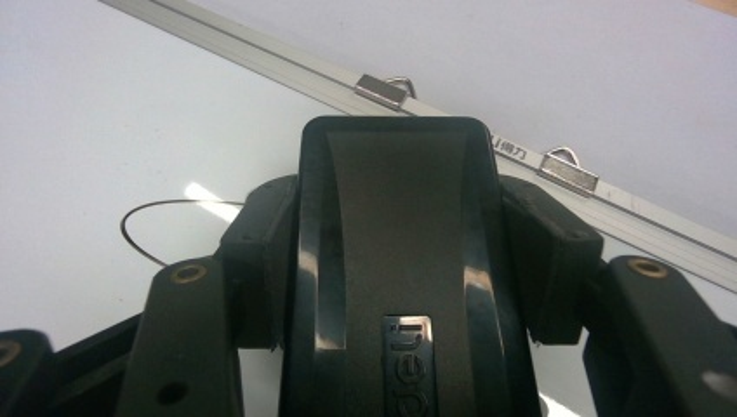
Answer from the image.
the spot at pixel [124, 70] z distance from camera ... 14 centimeters
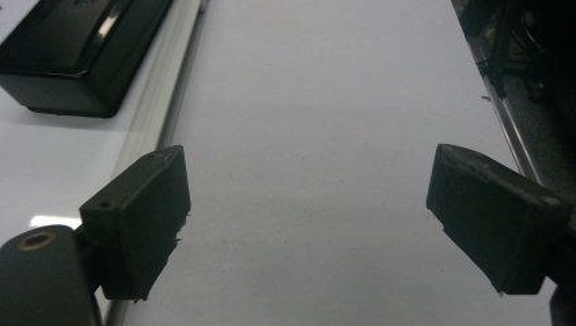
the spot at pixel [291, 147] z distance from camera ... 15 centimeters
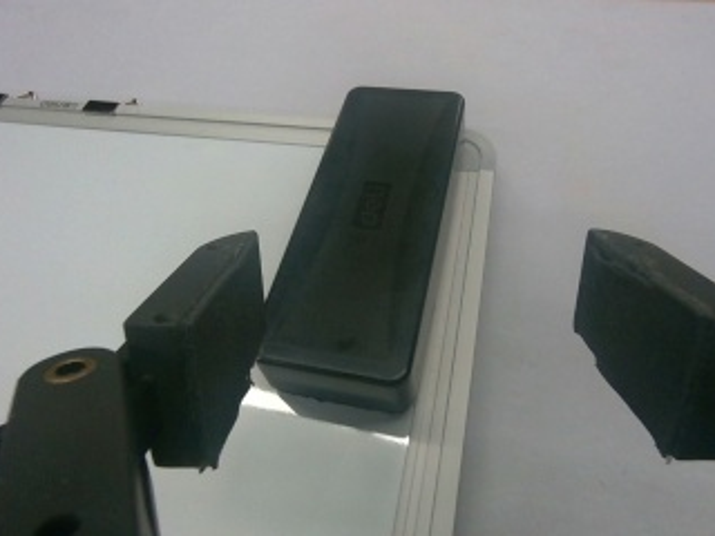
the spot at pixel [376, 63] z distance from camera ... 27 centimeters
